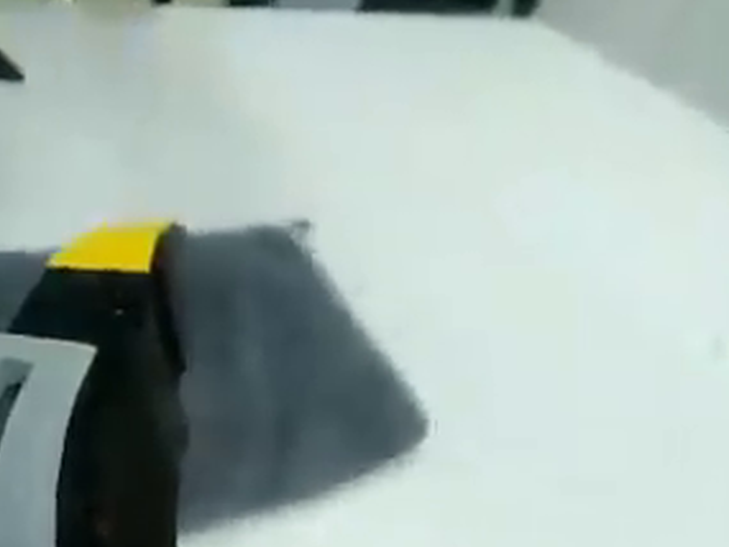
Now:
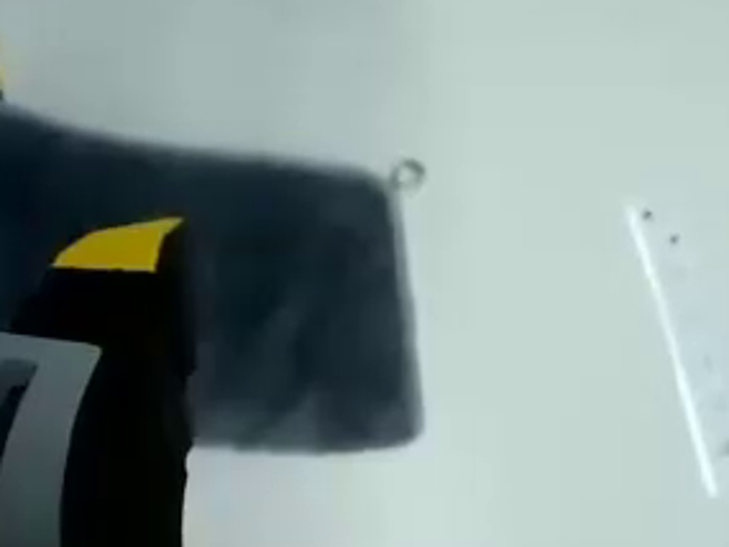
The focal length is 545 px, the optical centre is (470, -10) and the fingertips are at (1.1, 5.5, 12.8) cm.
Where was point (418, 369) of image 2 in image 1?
[405, 379]
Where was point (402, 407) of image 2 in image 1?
[407, 416]
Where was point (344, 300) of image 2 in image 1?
[299, 330]
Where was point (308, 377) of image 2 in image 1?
[297, 403]
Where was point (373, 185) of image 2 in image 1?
[277, 235]
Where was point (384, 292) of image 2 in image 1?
[336, 316]
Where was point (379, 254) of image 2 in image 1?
[312, 288]
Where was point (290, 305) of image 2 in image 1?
[250, 345]
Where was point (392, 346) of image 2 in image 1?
[369, 360]
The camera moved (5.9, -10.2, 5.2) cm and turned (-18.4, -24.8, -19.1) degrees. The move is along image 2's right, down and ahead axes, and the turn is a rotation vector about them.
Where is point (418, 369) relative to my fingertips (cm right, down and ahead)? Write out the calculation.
In image 1: (405, 379)
Lens distortion: too large to triangulate
Depth ≈ 25.6 cm
Right of the camera ≈ -3.0 cm
Down from the camera ≈ 21.8 cm
From the fingertips = (right, down, depth) - fingertips = (-3.0, 21.8, 25.6) - (1.1, 5.5, 12.8) = (-4.1, 16.3, 12.8) cm
Would the fingertips close on that exact spot? no
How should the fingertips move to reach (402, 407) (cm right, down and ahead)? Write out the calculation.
In image 1: (407, 416)
Lens distortion: too large to triangulate
Depth ≈ 23.5 cm
Right of the camera ≈ -3.7 cm
Down from the camera ≈ 23.2 cm
From the fingertips = (right, down, depth) - fingertips = (-3.7, 23.2, 23.5) - (1.1, 5.5, 12.8) = (-4.8, 17.7, 10.7) cm
Would the fingertips close on that exact spot? no
